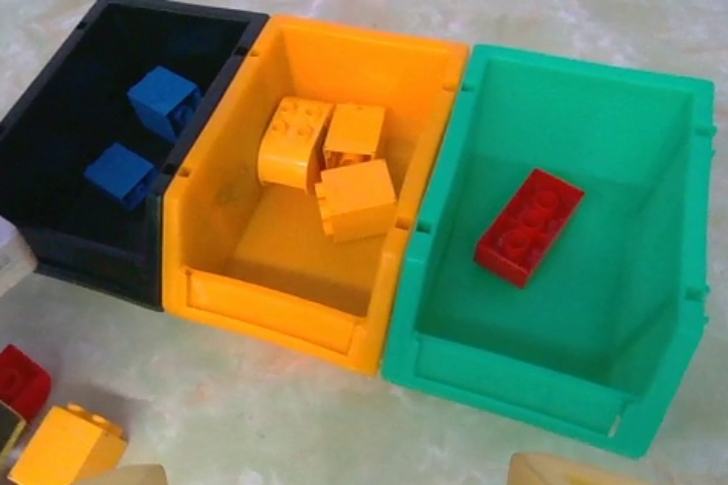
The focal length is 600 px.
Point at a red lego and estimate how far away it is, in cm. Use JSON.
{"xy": [531, 227], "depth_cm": 32.5}
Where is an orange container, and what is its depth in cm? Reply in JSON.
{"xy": [292, 306], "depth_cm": 29.5}
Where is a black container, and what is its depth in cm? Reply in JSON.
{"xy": [39, 153], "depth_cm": 35.8}
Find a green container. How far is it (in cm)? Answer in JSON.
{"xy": [551, 392], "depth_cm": 26.4}
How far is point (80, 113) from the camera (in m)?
0.38
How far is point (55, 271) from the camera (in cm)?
33.9
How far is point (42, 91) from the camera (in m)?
0.35
